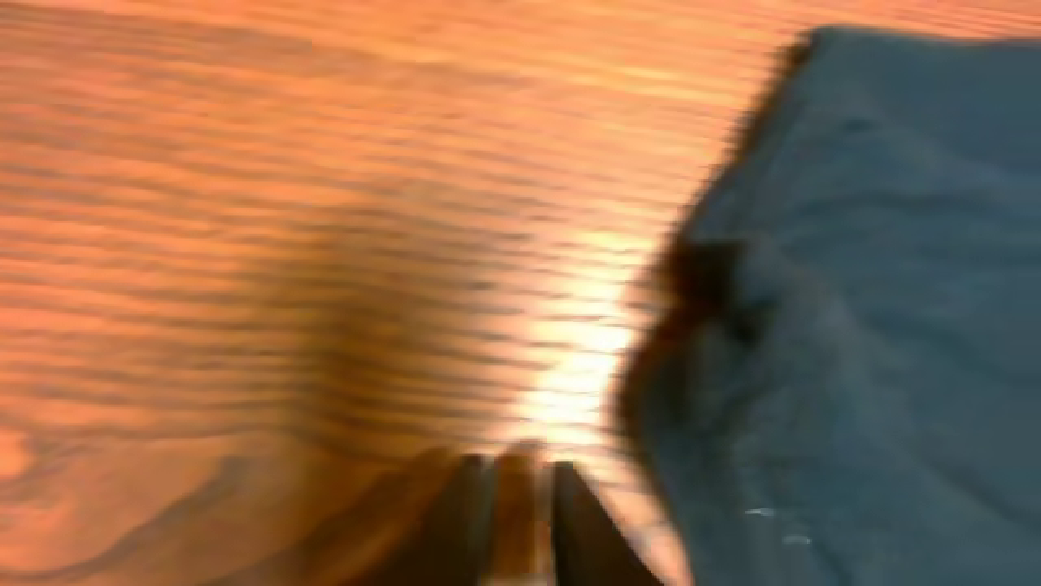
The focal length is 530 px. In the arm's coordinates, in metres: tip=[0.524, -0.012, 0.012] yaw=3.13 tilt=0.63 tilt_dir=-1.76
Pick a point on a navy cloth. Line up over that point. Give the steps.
Navy cloth: at (840, 407)
Where the gripper would land: (508, 467)
Gap right in the image ~ 0.068 m
Gap up in the image ~ 0.013 m
Image right, in the arm's axes = (cos(yaw), sin(yaw)) = (cos(3.13), sin(3.13)) = (-1.000, 0.012)
Image up, in the arm's axes = (-sin(yaw), cos(yaw)) = (-0.012, -1.000)
Move = gap right * image right + gap up * image up = 0.068 * (-1.000, 0.012) + 0.013 * (-0.012, -1.000) = (-0.068, -0.012) m
Target = tip + move = (0.524, -0.012) + (-0.068, -0.012) = (0.456, -0.024) m
Distance to move = sqrt((-0.068)**2 + (-0.012)**2) = 0.069 m
Already lined up (within 0.02 m)? 0.069 >= 0.02, so no
